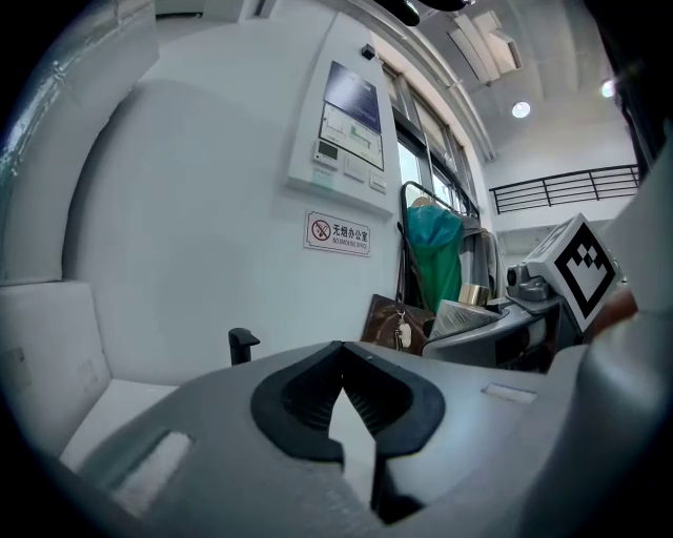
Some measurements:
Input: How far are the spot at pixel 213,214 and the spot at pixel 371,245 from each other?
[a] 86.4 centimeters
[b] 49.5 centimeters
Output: b
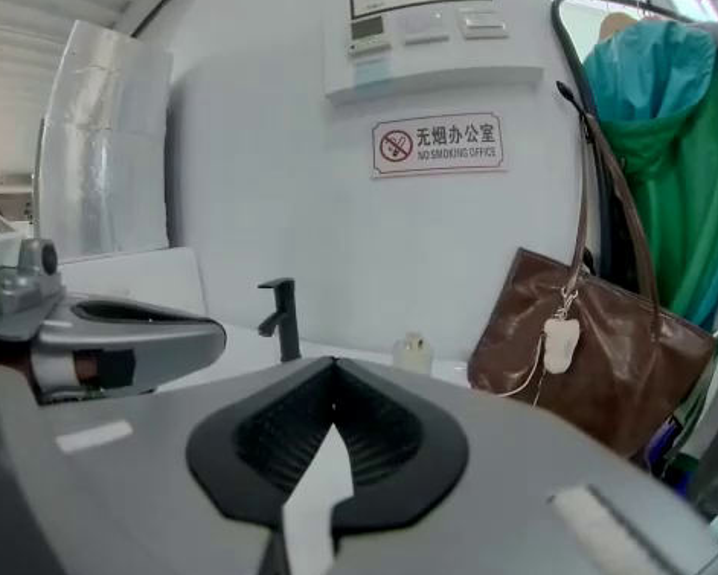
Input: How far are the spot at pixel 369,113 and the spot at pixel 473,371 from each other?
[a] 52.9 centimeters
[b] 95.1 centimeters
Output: a
